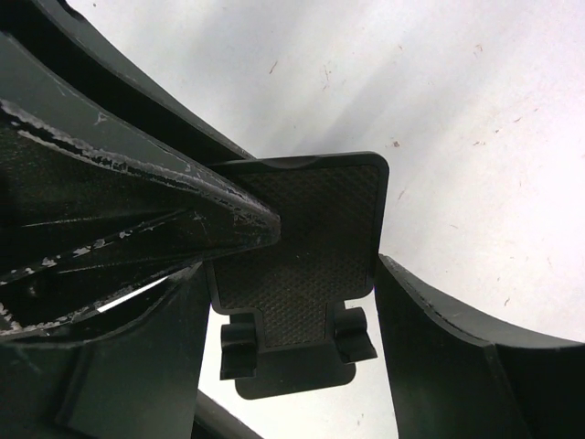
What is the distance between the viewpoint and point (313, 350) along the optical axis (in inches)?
7.22

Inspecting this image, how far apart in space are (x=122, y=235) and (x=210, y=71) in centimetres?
20.3

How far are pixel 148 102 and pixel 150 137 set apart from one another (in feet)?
0.070

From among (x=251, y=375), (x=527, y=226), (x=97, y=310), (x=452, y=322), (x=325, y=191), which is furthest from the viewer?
(x=527, y=226)

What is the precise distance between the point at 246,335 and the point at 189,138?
90mm

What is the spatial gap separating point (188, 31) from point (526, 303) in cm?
32.5

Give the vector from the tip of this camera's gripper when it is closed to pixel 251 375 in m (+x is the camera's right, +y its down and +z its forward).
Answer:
(-0.018, 0.050, 0.005)

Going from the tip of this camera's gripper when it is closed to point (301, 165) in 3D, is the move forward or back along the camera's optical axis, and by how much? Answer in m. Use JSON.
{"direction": "back", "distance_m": 0.026}

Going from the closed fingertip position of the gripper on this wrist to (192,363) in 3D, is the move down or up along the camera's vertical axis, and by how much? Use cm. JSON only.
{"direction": "down", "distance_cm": 2.9}

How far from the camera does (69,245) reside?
9.1 centimetres

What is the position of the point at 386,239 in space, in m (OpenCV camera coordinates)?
(0.068, 0.013, 0.270)

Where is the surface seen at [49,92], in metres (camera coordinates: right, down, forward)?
(-0.049, -0.026, 0.070)

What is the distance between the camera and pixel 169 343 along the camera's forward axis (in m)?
0.094

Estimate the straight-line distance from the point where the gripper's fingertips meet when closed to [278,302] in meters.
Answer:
0.019

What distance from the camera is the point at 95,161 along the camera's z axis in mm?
75

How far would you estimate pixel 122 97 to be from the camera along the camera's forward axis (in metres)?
0.102

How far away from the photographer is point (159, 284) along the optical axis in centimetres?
10.9

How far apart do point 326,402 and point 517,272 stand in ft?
0.590

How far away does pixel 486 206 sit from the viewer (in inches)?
10.33

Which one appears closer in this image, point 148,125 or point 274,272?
point 148,125

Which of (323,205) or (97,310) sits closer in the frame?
(97,310)

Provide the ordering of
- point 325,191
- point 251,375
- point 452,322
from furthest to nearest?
point 251,375
point 325,191
point 452,322

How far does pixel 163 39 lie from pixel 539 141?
286mm

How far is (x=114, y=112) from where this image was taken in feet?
0.339

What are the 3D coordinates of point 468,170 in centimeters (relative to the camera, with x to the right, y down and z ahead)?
(12.6, -3.8, 26.1)

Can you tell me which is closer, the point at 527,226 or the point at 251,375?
the point at 251,375

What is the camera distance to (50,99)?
7.0cm
